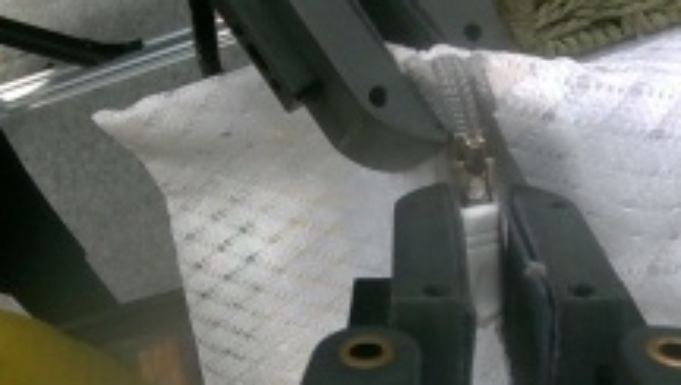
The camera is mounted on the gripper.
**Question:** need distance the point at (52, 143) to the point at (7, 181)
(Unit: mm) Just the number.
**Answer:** 1022

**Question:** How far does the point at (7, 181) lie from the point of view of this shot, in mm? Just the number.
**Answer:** 390

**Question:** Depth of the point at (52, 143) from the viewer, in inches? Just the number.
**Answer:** 52.9

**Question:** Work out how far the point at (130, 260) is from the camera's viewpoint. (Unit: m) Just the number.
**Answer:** 1.117

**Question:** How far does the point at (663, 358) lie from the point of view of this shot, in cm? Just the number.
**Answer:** 6.2

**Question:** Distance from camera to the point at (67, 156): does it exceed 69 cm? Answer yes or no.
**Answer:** Yes.

